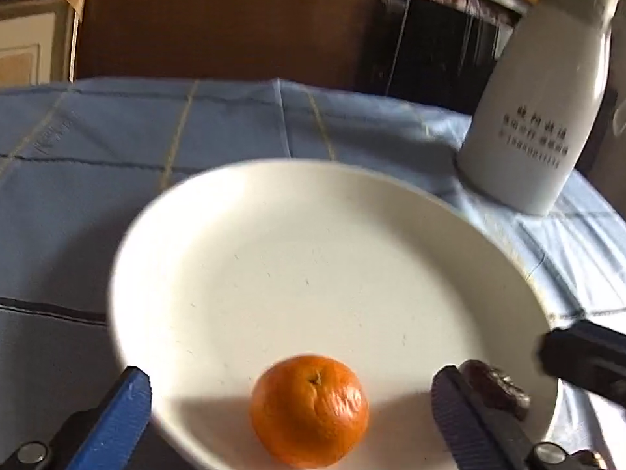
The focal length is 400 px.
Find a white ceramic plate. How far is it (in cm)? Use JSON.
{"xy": [297, 242], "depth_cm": 26.6}
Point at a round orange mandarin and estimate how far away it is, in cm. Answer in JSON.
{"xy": [310, 411], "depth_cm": 13.3}
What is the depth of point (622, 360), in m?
0.099
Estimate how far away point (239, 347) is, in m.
0.200
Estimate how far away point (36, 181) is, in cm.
27.2
